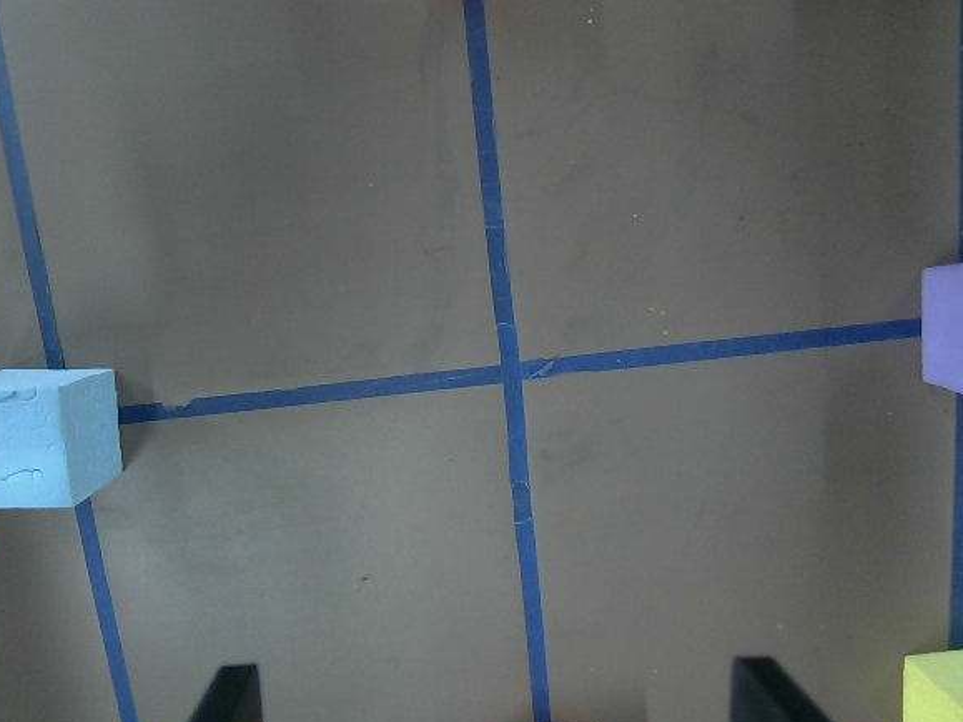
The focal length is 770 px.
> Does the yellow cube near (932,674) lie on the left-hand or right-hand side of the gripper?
Right
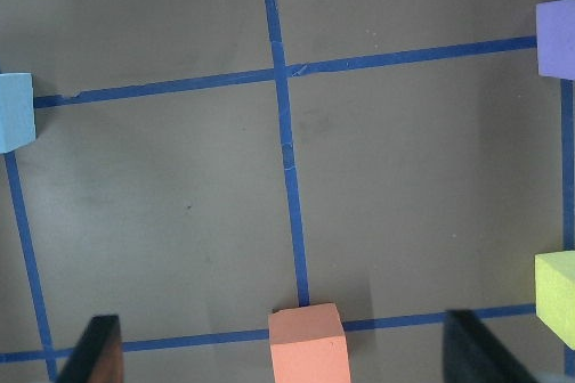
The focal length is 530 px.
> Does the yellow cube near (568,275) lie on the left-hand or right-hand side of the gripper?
Right
